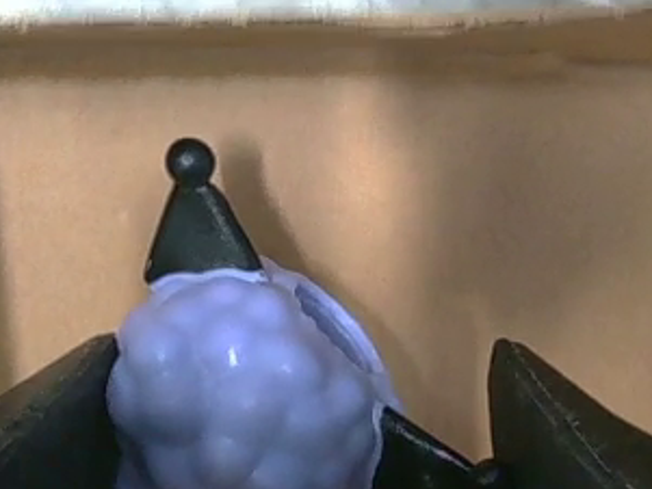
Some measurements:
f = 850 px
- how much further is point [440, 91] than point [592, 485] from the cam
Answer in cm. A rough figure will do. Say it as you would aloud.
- seven centimetres
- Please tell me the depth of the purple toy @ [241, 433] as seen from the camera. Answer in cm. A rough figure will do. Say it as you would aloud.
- twelve centimetres
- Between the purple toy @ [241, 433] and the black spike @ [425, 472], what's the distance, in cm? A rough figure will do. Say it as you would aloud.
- three centimetres
